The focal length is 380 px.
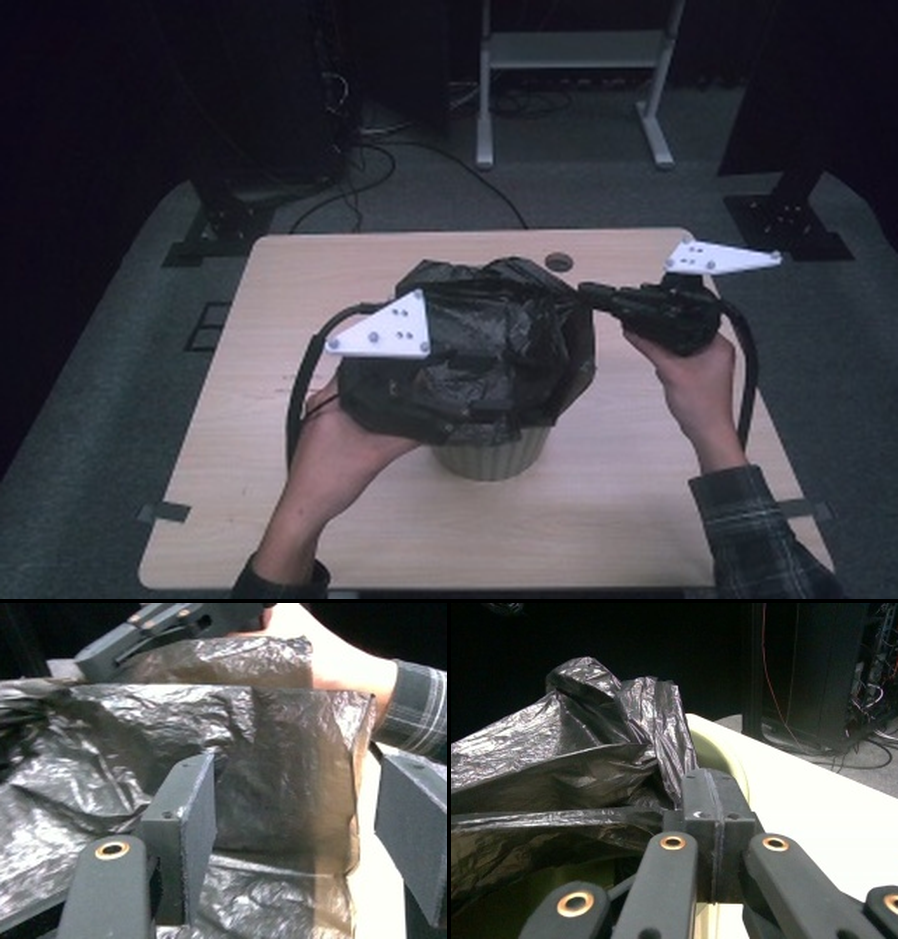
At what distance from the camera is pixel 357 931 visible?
33.4 cm

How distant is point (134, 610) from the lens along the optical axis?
1.443 metres

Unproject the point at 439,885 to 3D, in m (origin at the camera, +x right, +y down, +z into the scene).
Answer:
(0.043, 0.023, 0.072)

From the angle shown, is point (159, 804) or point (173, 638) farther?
point (173, 638)

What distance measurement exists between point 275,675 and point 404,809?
0.351ft

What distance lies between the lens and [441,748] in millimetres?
292

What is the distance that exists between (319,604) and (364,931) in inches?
44.10

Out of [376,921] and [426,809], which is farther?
[376,921]

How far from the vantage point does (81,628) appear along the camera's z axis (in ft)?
5.149

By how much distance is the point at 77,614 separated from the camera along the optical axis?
1524 mm

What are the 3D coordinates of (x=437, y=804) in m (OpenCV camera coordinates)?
(0.043, 0.007, 0.072)

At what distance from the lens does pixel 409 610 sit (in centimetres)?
112.2

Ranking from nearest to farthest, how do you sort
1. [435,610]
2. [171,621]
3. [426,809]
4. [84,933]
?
[84,933] < [426,809] < [171,621] < [435,610]

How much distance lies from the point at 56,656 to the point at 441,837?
1.883 metres

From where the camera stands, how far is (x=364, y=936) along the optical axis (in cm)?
33.0

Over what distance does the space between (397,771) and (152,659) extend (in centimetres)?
16.0

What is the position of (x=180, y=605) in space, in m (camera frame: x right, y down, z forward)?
(-0.025, -0.097, 0.222)

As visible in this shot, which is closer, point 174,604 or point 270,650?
point 270,650

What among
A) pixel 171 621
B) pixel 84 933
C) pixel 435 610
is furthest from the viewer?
pixel 435 610

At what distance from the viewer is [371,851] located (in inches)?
15.41

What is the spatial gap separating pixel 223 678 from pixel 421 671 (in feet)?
0.609

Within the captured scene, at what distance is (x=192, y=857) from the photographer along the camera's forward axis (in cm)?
8.2

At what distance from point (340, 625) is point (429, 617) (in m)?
0.279
